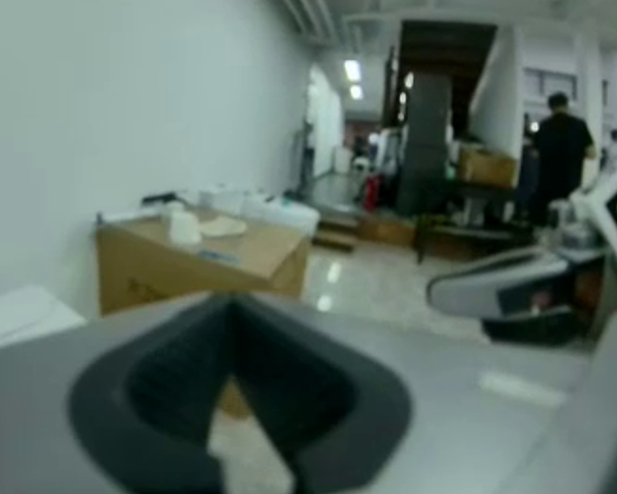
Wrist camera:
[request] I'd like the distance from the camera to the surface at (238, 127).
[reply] About 6.8 ft from the camera.
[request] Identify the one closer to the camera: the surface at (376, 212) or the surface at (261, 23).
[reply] Should be the surface at (261, 23).
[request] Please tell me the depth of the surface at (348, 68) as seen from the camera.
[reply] Maybe 14.8 ft.
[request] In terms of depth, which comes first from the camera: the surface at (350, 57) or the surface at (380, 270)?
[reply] The surface at (380, 270).
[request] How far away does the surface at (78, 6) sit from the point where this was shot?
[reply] That's 1.8 ft.
